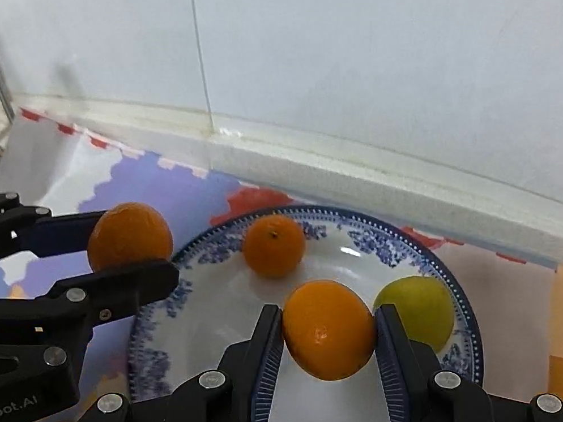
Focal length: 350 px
Question: what's the real distance the blue-patterned plate at (165, 357) to the green fruit at (417, 305)
(Unit: inches)
Answer: 6.0

Question: What width must the gripper clear to close on the little orange at (273, 245), in inches?
Answer: 1.6

Question: please estimate depth for the blue-patterned plate at (165, 357)
(Unit: inches)
Answer: 7.3

Question: Give me the range from the camera to the green fruit at (417, 305). (Unit: inches)
Answer: 6.9

